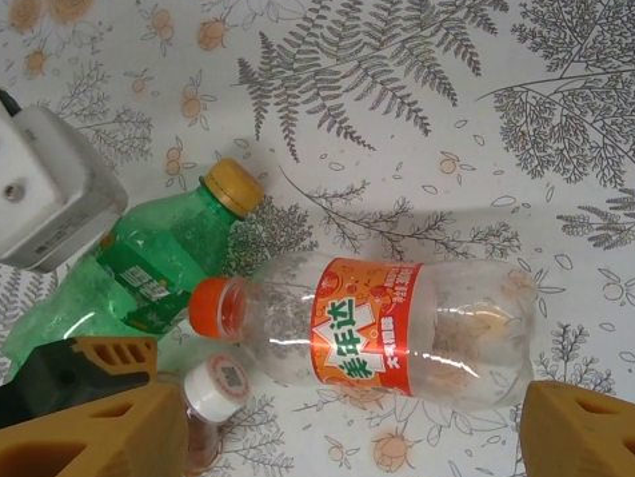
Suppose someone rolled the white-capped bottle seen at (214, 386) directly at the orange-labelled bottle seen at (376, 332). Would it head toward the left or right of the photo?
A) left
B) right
B)
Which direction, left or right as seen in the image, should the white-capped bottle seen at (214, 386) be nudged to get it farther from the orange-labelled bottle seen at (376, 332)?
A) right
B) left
B)
